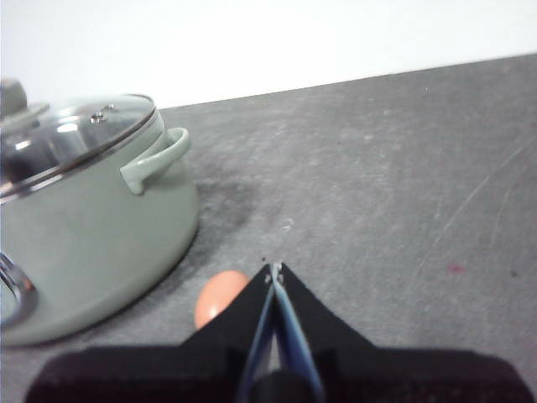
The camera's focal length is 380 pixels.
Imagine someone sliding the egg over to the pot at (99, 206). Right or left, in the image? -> Left
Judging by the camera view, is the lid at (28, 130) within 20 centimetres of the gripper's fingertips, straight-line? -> Nope
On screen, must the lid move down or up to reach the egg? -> Down
